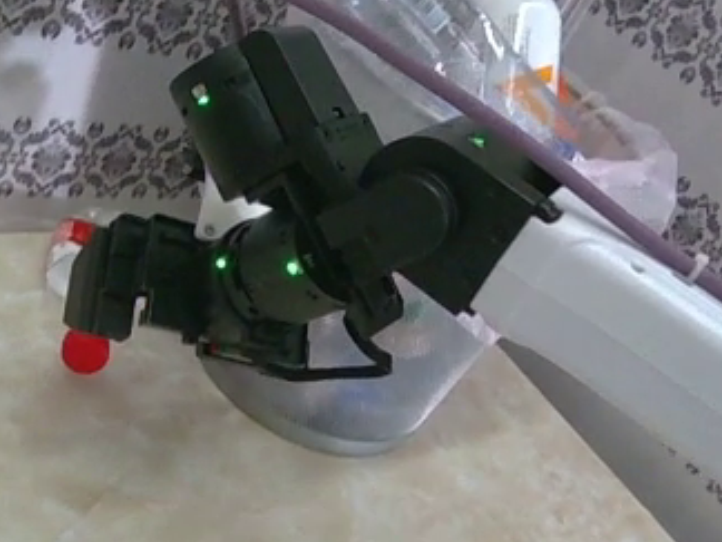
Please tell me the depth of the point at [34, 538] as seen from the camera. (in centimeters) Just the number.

48.7

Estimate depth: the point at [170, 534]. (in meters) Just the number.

0.535

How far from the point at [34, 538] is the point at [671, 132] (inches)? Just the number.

25.2

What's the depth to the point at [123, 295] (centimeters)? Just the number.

45.6

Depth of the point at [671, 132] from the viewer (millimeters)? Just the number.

820

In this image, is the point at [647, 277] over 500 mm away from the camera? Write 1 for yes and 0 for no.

0

